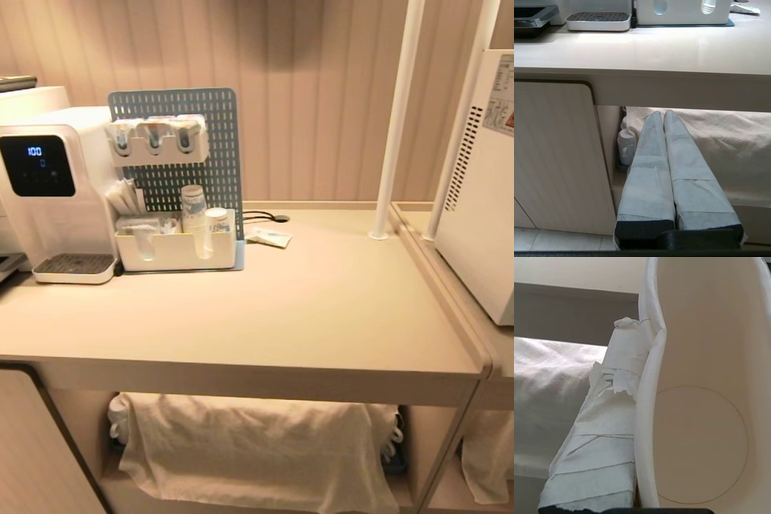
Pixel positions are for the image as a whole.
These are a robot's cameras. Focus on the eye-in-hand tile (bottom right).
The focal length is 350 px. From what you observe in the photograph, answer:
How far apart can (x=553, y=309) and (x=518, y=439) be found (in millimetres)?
453

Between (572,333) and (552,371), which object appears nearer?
(572,333)

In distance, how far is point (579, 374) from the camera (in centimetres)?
77.0

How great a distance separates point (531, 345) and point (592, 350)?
153 mm

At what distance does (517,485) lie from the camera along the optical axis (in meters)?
0.91

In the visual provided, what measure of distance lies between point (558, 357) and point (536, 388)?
0.08 metres

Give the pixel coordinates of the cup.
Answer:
(710, 381)

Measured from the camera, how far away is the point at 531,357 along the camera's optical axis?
82.5 cm

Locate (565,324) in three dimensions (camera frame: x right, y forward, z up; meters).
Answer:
(-0.112, 0.513, 0.089)

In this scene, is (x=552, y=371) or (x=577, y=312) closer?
(x=577, y=312)

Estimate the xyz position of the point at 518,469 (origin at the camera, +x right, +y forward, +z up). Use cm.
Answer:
(-28.5, 84.4, -19.1)

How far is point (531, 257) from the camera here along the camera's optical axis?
1.718 ft

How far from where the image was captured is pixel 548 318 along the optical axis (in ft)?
1.67

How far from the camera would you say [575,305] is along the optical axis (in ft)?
1.59

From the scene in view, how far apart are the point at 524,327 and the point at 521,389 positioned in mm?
304

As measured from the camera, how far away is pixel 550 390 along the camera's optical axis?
78.9 cm

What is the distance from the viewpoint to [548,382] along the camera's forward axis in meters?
0.79
